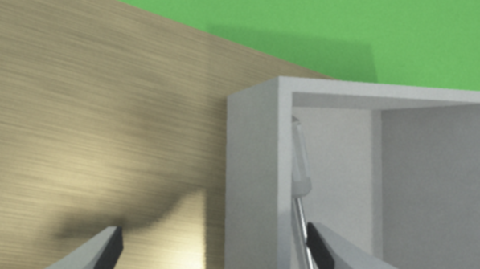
Estimate the sideways and vertical offset of the bin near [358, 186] from the gripper's line of sight. Use m.
=> right by 0.089 meters, up by 0.004 meters
Estimate the sideways and vertical offset of the screwdriver from the gripper's line of sight. Use m.
=> right by 0.043 meters, up by 0.016 meters
Estimate the sideways and vertical offset of point [141, 12] from the gripper's line of sight. Use m.
=> left by 0.037 meters, up by 0.105 meters
Estimate the sideways and vertical offset of point [133, 17] from the gripper's line of sight. Use m.
=> left by 0.041 meters, up by 0.102 meters
